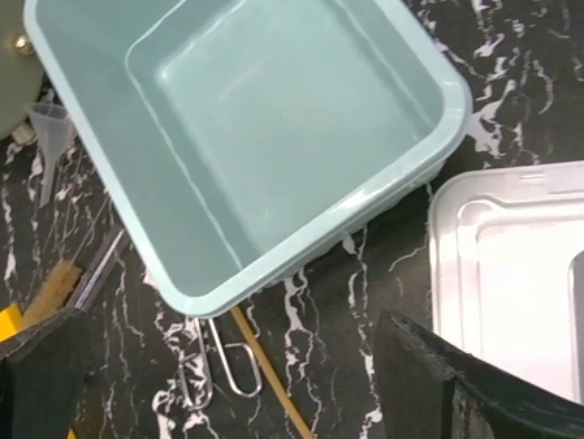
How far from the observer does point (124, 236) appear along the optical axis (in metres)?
0.537

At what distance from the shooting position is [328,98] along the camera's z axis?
478 millimetres

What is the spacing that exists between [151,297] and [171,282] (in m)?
0.185

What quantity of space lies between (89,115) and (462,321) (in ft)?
1.000

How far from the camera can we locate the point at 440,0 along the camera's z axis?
463 millimetres

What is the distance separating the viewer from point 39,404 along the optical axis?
0.365ft

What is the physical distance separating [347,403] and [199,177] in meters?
0.224

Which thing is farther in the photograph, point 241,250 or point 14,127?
point 14,127

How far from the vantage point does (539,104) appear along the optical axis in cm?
42.7

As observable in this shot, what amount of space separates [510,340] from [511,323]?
0.039 ft

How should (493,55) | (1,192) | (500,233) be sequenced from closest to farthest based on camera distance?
(500,233)
(493,55)
(1,192)

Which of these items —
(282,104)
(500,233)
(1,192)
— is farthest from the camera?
(1,192)

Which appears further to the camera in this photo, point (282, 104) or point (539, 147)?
point (282, 104)

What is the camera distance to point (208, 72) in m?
0.522

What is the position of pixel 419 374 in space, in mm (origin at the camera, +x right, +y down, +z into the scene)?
(24, 30, 108)

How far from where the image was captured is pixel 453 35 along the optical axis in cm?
45.6

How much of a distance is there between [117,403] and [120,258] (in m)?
0.138

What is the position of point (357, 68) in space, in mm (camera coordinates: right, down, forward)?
(52, -122, 471)

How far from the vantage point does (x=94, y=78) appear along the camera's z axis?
435mm

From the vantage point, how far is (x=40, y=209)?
580mm

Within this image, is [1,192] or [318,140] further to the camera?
[1,192]

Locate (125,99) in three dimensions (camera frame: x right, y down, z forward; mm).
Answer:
(-138, -99, 464)

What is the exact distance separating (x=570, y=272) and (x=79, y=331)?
0.348 m
